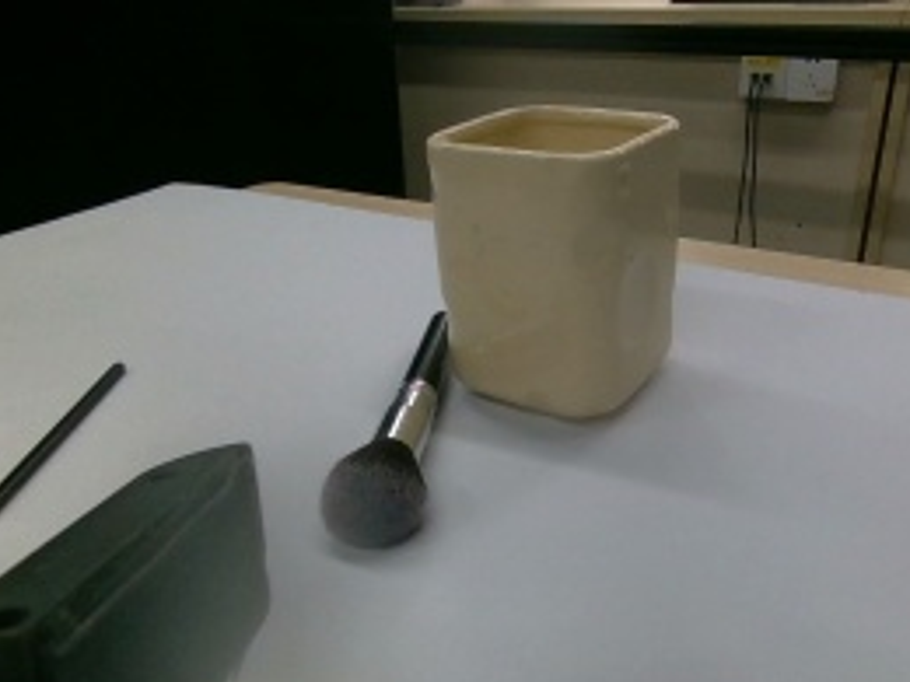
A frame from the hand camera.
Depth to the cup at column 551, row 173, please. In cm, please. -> 25.8 cm.
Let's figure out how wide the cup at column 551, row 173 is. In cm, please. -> I'd estimate 9.5 cm.
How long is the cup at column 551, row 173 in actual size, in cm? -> I make the cup at column 551, row 173 about 13.5 cm.
